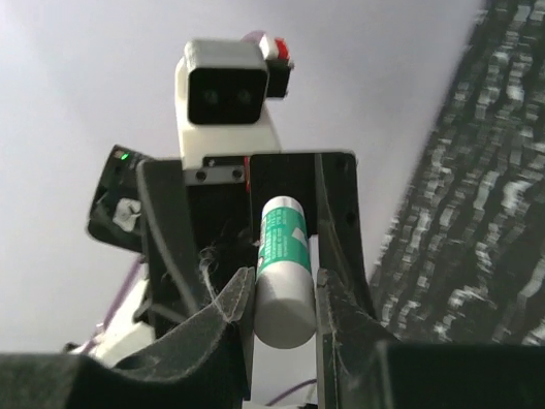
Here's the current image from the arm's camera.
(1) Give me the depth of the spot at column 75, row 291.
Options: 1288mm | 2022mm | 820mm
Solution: 820mm
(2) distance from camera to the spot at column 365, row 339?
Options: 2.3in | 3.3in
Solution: 3.3in
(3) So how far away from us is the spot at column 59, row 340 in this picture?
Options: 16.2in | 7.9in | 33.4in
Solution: 33.4in
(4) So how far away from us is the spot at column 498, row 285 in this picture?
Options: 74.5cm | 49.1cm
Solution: 49.1cm
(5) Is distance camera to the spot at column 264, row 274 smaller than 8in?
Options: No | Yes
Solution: Yes
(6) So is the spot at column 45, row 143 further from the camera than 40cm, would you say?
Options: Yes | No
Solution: Yes
